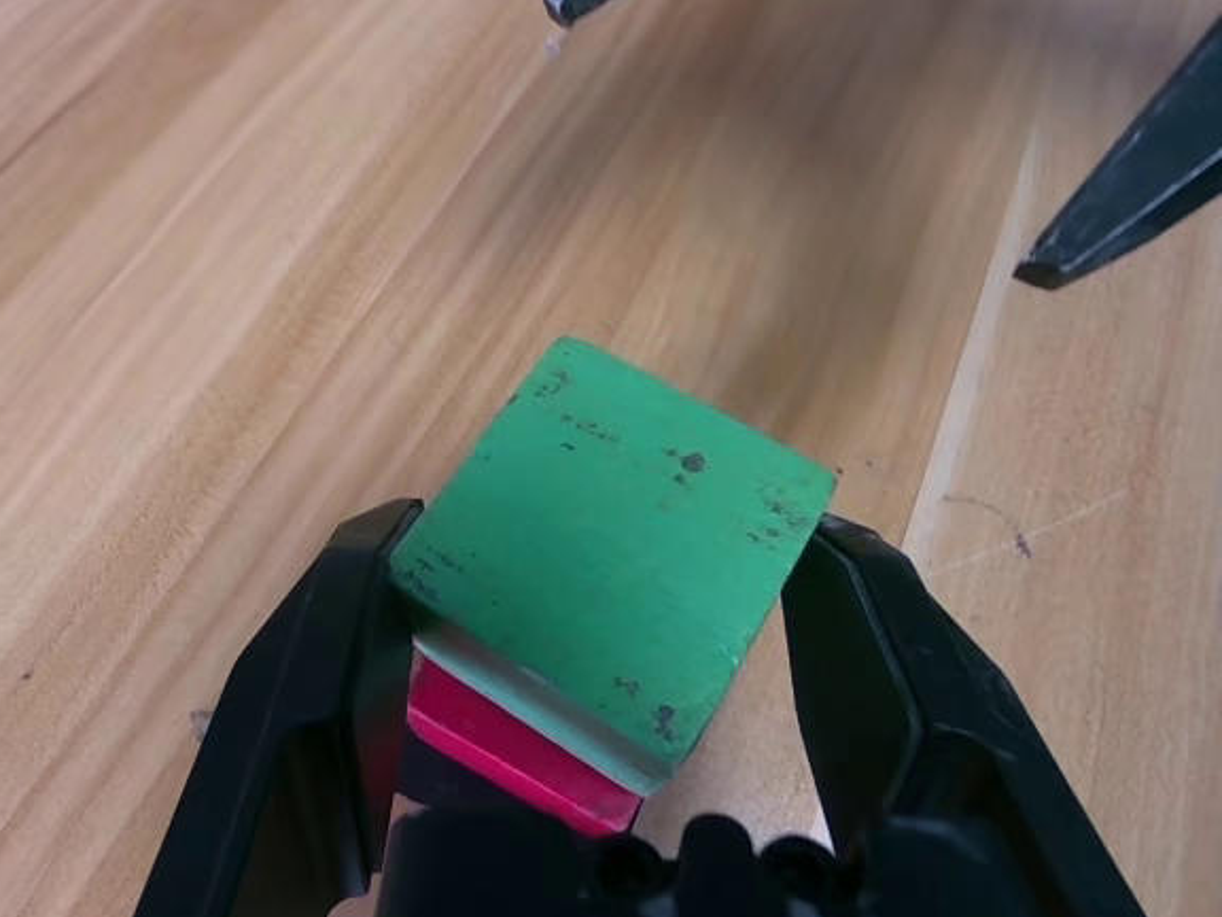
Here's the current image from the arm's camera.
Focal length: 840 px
In camera coordinates, the red block at x=450, y=718 has a depth of 133 mm.
The green block at x=601, y=559 measures 39 mm across.
The photo places the green block at x=601, y=559 at a depth of 96 mm.
